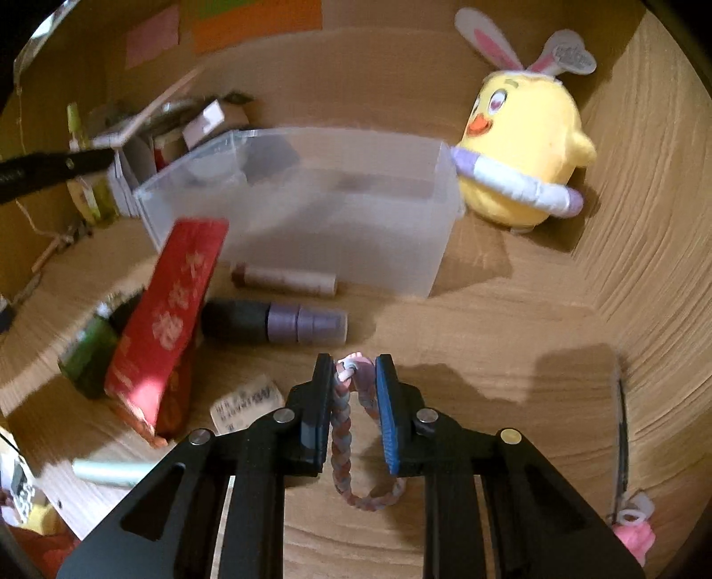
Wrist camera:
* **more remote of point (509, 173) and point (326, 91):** point (326, 91)
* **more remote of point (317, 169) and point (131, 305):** point (317, 169)
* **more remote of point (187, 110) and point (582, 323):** point (187, 110)
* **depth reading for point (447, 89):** 10 inches
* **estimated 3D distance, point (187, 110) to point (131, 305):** 12 inches
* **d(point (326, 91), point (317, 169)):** 5 inches
